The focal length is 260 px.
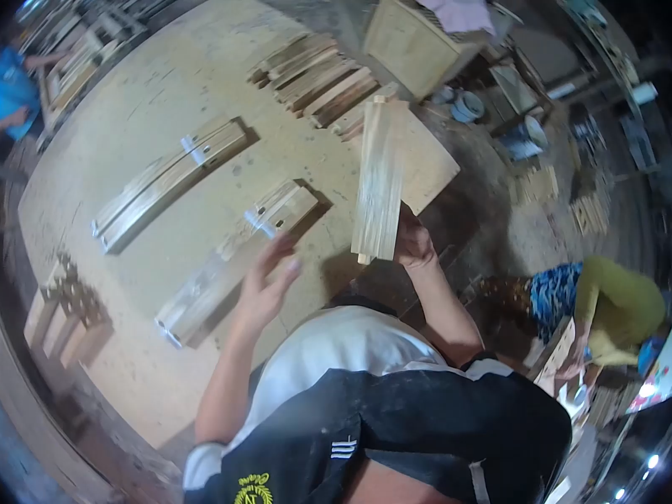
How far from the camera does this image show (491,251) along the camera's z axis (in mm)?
1529

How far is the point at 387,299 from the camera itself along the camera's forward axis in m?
1.420

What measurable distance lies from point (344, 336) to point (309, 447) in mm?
163

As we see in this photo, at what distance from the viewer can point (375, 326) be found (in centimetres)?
36.2

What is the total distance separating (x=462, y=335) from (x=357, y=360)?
0.221m

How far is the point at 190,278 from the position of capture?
0.482 metres

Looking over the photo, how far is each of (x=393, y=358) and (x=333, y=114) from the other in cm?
55.9

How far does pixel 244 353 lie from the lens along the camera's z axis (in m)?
0.331

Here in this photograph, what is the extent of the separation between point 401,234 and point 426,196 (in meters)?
0.295

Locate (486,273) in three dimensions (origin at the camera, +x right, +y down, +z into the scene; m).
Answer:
(1.012, 0.143, 1.519)

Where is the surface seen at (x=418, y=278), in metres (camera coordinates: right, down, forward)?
(0.146, 0.046, 0.443)

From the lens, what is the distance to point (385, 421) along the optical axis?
20.0 centimetres

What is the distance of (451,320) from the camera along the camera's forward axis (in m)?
0.407

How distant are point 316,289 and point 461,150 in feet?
4.884

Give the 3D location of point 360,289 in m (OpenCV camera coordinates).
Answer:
(0.135, 0.203, 1.388)

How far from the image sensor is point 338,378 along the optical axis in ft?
0.888

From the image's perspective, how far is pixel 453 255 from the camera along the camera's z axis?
1.517m

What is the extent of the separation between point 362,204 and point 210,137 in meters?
0.389
